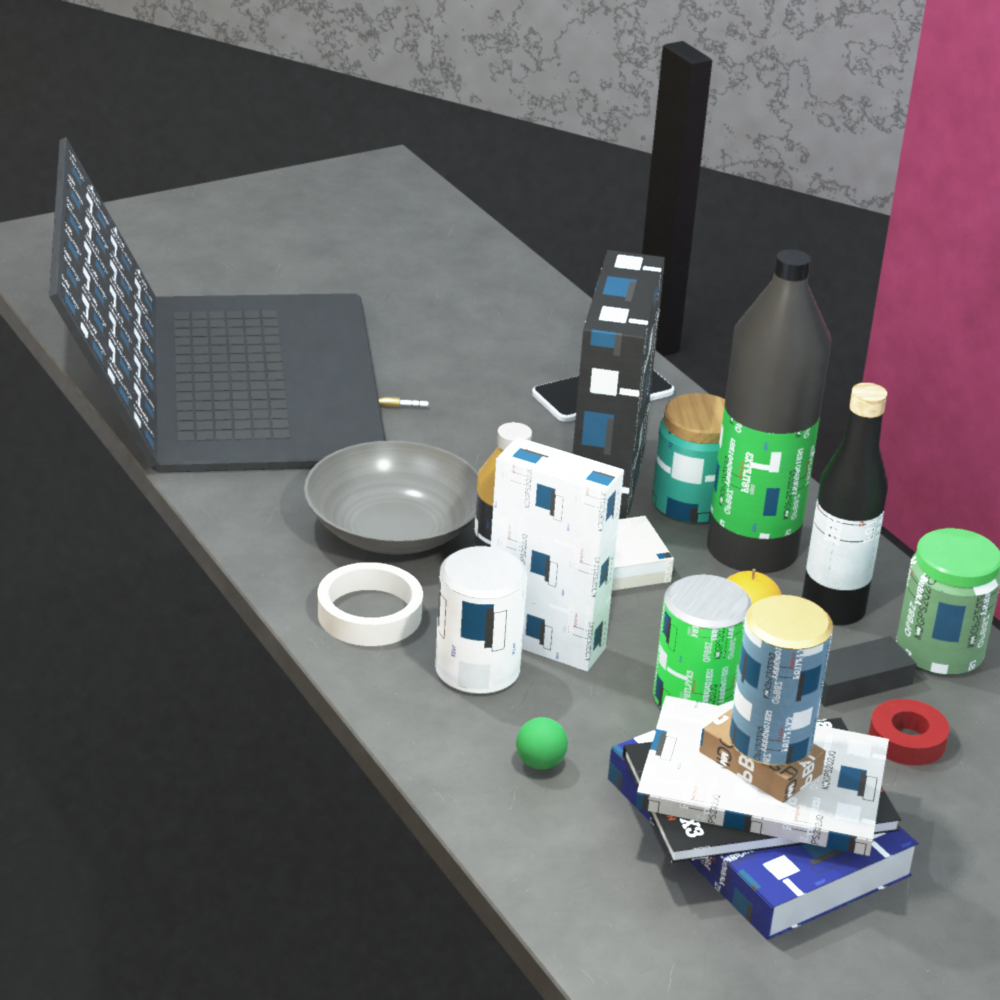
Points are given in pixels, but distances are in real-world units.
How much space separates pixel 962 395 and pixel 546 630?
160.6 cm

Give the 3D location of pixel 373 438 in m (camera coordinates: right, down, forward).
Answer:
(-0.127, -0.062, 2.248)

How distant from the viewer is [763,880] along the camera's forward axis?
1.709 m

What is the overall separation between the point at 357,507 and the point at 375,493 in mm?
27

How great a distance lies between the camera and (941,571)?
1.935 meters

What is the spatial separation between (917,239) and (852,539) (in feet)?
4.957

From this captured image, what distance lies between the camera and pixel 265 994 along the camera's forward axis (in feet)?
8.964

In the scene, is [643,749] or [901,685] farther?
[901,685]

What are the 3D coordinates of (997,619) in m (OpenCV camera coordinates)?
(0.770, 0.185, 3.467)

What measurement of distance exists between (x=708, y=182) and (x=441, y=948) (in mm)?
2330

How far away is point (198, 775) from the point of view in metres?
3.062

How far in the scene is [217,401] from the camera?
2289mm

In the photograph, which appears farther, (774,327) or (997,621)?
(997,621)

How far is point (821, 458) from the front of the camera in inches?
150.82

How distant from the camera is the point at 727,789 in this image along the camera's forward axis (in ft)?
5.749

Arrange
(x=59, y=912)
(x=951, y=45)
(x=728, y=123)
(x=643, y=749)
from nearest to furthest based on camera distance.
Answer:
1. (x=643, y=749)
2. (x=59, y=912)
3. (x=951, y=45)
4. (x=728, y=123)

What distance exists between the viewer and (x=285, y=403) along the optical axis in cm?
229.3
